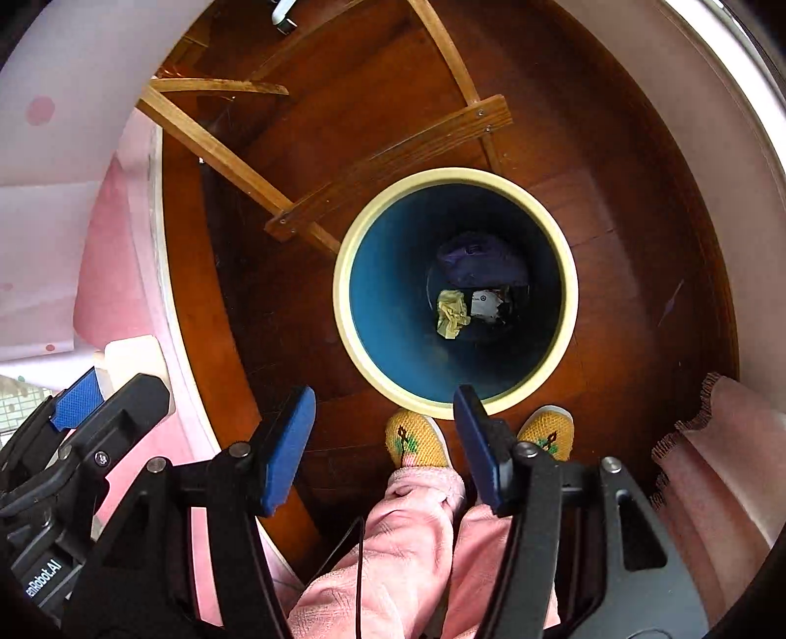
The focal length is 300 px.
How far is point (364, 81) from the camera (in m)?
0.555
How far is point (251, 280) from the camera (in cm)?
71.5
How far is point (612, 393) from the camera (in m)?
0.415
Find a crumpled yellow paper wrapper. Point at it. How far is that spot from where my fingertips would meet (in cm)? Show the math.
Where the fingertips would meet: at (388, 390), depth ≈ 12.9 cm
Crumpled yellow paper wrapper: at (452, 315), depth ≈ 49.1 cm
Ahead = object depth − fingertip depth = 49.1 − 12.9 = 36.2 cm
Right of the fingertips ≈ 10.8 cm
Down from the fingertips ≈ -2.3 cm
Straight-line distance = √(ahead² + right² + down²) = √(36.2² + 10.8² + (-2.3)²) = 37.8 cm
